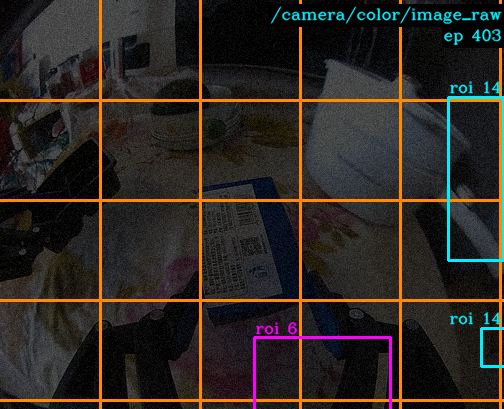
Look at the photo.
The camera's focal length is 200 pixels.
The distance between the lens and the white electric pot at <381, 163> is 19 cm.
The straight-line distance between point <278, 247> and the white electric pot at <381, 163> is 16 cm.
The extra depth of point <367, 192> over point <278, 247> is 11 cm.
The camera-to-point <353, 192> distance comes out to 23 cm.
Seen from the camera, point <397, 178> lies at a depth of 18 cm.
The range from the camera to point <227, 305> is 9 cm.
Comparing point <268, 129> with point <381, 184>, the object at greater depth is point <268, 129>.
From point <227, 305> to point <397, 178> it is 21 cm.
